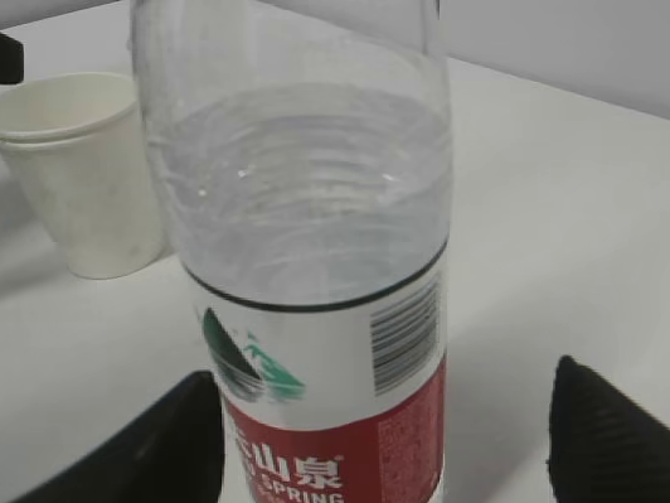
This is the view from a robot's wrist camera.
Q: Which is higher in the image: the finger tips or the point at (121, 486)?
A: In the image, the finger tips appear higher than the point at (121, 486).
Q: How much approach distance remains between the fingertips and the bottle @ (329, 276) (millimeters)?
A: 11 mm.
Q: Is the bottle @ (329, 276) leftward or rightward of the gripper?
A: Left!
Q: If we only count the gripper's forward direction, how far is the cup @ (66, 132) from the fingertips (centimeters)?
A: Roughly 18.5 cm.
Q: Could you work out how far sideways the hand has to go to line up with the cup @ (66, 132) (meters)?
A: Looks like 0.140 m to the left.
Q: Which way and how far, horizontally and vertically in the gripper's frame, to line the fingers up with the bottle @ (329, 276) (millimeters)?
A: It's 11 mm to the left and 24 mm up.
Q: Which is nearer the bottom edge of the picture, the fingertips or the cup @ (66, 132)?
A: The fingertips are nearer the bottom of the picture than the cup @ (66, 132).
